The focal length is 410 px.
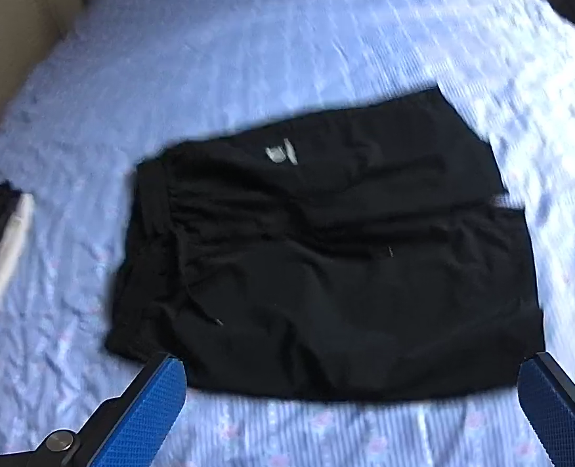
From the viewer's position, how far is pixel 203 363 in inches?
16.85

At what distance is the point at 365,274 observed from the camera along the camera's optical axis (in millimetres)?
457

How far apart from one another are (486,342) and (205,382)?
30.0 centimetres

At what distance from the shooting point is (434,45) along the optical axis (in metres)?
0.716

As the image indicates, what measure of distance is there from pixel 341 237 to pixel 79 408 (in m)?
0.401

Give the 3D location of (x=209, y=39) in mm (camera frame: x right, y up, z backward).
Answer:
(-205, 470, -903)

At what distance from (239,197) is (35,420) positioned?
0.429 meters

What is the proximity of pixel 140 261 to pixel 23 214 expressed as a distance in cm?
32.3

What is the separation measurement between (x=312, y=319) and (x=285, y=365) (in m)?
0.059

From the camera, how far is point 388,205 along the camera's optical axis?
48.6 centimetres

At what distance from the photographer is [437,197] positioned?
18.97 inches

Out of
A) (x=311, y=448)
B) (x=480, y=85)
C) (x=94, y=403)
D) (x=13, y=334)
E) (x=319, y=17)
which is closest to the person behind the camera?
(x=311, y=448)

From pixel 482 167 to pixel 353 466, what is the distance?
0.410m

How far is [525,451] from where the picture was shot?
307mm

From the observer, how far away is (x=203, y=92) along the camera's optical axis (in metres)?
0.745

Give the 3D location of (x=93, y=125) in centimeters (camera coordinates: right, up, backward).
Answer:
(-42.1, 22.5, -77.7)

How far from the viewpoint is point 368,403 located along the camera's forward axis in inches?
14.76

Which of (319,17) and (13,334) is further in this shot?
(319,17)

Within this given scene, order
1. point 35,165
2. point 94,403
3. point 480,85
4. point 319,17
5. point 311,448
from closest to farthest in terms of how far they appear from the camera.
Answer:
point 311,448 < point 94,403 < point 480,85 < point 35,165 < point 319,17

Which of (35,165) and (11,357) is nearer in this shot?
(11,357)

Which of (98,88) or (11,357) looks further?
(98,88)

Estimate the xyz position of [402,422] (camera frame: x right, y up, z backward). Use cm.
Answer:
(10.8, -18.7, -35.7)

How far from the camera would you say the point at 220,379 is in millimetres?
414
